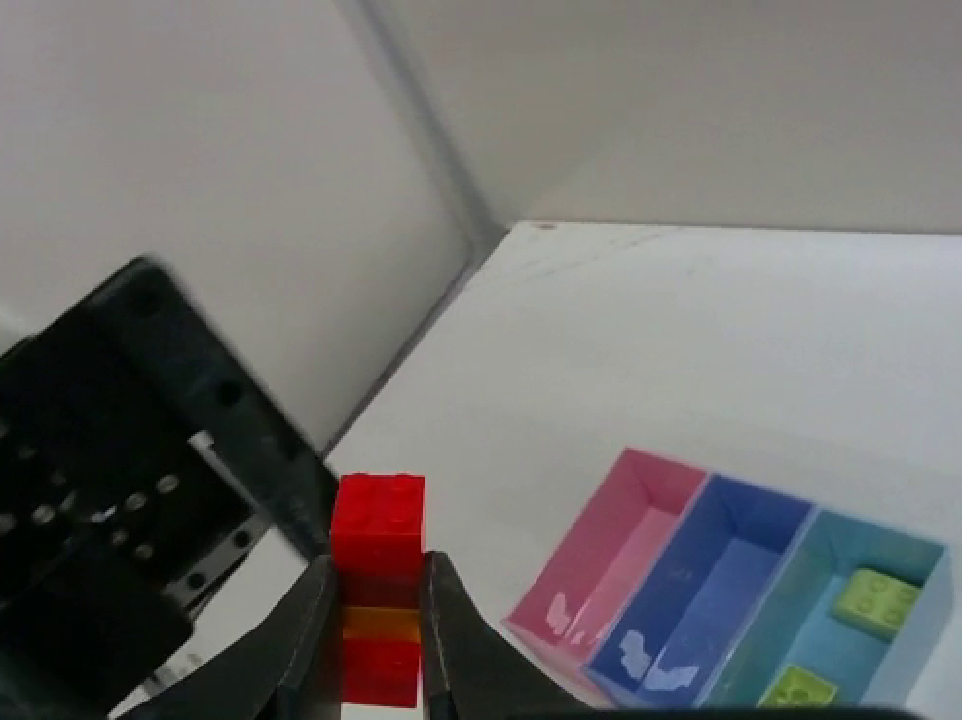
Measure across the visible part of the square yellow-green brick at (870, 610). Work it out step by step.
Physical span ≈ 3.7 cm
Opposite edges: (862, 630), (887, 575)
Span in the image = √((887 − 862)² + (630 − 575)²) = 60 px
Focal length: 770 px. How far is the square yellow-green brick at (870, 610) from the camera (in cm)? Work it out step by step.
Depth = focal length × physical span / span in the image = 770 × 3.7 / 60 = 47.5 cm
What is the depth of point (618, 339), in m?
0.764
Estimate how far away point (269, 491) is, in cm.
20.3
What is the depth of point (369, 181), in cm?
96.4
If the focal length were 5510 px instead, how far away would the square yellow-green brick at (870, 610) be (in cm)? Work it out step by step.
Depth = focal length × physical span / span in the image = 5510 × 3.7 / 60 = 339.8 cm
